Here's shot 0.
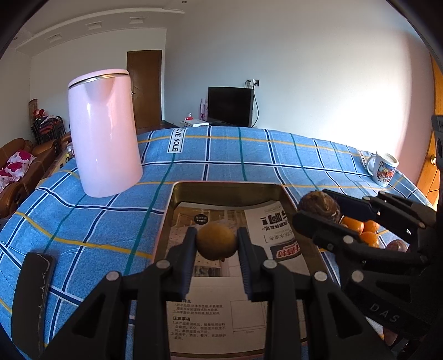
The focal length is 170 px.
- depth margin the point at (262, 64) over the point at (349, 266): 1.28 metres
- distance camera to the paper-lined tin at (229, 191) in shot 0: 0.23 metres
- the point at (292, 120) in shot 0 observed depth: 1.34 metres
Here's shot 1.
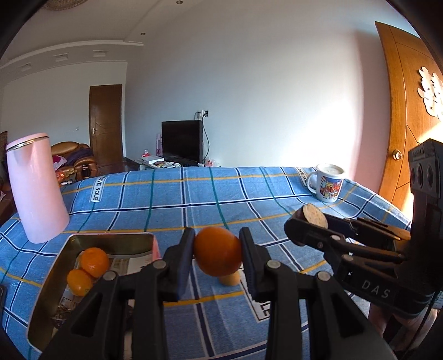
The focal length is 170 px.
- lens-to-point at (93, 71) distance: 2.46 metres
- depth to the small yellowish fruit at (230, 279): 0.19 metres
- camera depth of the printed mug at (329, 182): 0.40 metres
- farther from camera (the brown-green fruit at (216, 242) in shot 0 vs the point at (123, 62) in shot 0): the point at (123, 62) in shot 0
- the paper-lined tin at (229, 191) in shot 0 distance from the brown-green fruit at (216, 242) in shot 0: 0.14 metres
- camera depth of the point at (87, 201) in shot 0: 0.24 metres
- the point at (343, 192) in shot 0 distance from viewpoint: 0.31 metres
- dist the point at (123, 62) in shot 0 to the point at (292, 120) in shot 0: 3.87 metres
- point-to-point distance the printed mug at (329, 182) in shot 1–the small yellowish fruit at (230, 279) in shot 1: 0.39 metres
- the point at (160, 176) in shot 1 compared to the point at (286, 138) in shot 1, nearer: the point at (160, 176) in shot 1
